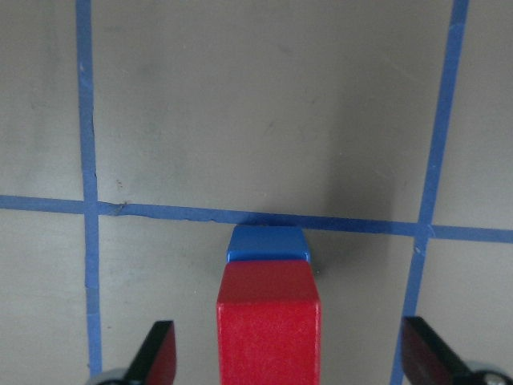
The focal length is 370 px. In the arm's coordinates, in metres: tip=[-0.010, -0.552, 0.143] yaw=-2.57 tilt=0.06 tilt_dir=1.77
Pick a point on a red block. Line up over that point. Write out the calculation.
Red block: pixel (268, 300)
Going straight down, the gripper lands at: (284, 313)
Offset right in the image ≈ -0.008 m
Offset up in the image ≈ 0.005 m
Image right, in the arm's axes = (cos(yaw), sin(yaw)) = (cos(-2.57), sin(-2.57)) = (-0.841, -0.541)
Image up, in the arm's axes = (-sin(yaw), cos(yaw)) = (0.541, -0.841)
Move = offset right * image right + offset up * image up = -0.008 * (-0.841, -0.541) + 0.005 * (0.541, -0.841) = (0.009, 0.000) m
Goal = tip + move = (-0.010, -0.552) + (0.009, 0.000) = (-0.001, -0.552) m
Distance to move = sqrt(0.009^2 + 0.000^2) = 0.009 m
Already lined up (within 0.02 m)? 0.009 < 0.02, so yes
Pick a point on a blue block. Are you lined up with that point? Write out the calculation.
Blue block: pixel (253, 242)
Going straight down, the gripper lands at: (284, 313)
Offset right in the image ≈ -0.017 m
Offset up in the image ≈ 0.017 m
Image right, in the arm's axes = (cos(yaw), sin(yaw)) = (cos(-2.57), sin(-2.57)) = (-0.841, -0.541)
Image up, in the arm's axes = (-sin(yaw), cos(yaw)) = (0.541, -0.841)
Move = offset right * image right + offset up * image up = -0.017 * (-0.841, -0.541) + 0.017 * (0.541, -0.841) = (0.023, -0.005) m
Goal = tip + move = (-0.010, -0.552) + (0.023, -0.005) = (0.013, -0.557) m
Distance to move = sqrt(0.023^2 + (-0.005)^2) = 0.024 m
Lined up (within 0.02 m)? 0.024 >= 0.02, so no
